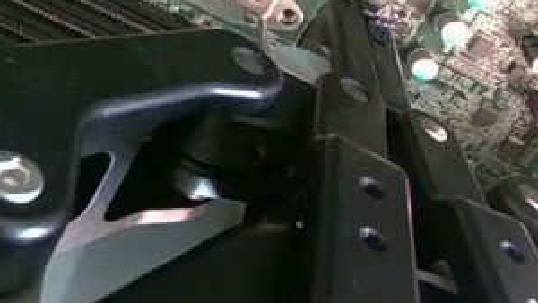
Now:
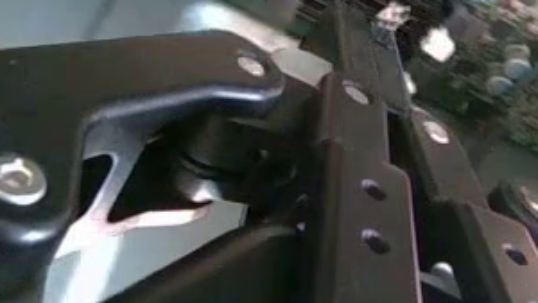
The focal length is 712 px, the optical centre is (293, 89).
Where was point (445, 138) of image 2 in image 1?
on the gripper
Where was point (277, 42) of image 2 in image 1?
hidden
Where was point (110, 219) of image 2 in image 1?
on the gripper
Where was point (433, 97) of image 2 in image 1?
hidden
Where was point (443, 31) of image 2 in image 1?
hidden
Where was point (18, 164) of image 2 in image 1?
on the gripper
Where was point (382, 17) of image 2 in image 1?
hidden
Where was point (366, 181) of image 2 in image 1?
on the gripper
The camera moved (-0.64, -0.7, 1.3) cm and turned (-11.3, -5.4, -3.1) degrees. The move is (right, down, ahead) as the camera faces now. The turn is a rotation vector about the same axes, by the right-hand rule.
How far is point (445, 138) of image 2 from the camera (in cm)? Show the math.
Match in image 1: it moves with the camera, so can't triangulate
Estimated depth ≈ 12.6 cm
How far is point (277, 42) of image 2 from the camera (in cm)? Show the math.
Match in image 1: hidden, so can't triangulate
Estimated depth ≈ 23.8 cm
